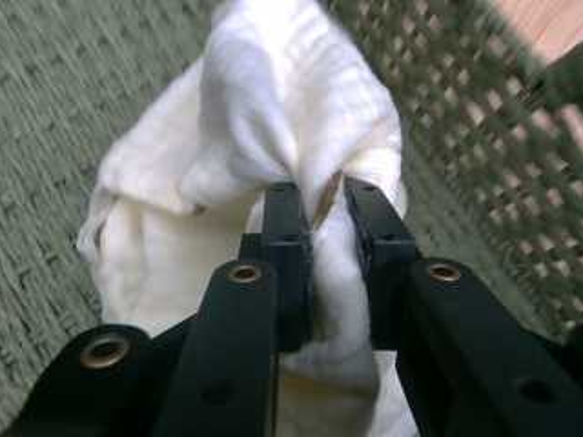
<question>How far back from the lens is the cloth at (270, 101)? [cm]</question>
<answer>11.2 cm</answer>
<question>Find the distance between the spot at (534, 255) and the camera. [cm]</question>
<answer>16.4 cm</answer>
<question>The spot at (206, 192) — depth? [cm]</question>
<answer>12.4 cm</answer>
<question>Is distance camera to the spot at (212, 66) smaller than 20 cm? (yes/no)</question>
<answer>yes</answer>
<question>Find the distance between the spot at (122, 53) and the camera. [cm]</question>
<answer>16.7 cm</answer>
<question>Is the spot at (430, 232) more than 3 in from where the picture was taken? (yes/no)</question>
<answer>yes</answer>
